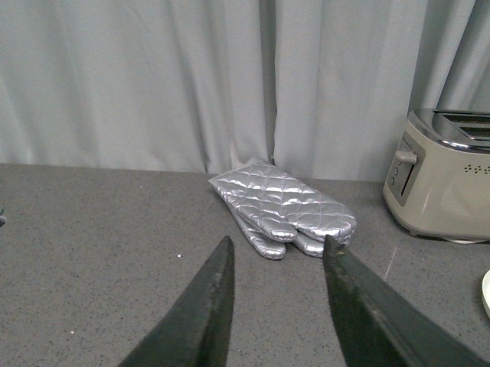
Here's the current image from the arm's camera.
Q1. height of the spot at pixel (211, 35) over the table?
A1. 287 millimetres

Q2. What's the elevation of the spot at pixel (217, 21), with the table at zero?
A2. 310 millimetres

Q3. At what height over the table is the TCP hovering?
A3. 287 millimetres

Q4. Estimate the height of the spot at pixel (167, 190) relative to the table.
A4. 0 millimetres

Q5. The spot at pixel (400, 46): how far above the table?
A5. 285 millimetres

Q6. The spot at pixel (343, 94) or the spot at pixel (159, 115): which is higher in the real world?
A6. the spot at pixel (343, 94)

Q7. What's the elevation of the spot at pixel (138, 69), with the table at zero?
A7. 223 millimetres

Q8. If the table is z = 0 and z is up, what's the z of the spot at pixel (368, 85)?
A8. 215 millimetres

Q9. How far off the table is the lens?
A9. 357 millimetres

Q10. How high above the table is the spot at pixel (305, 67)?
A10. 243 millimetres

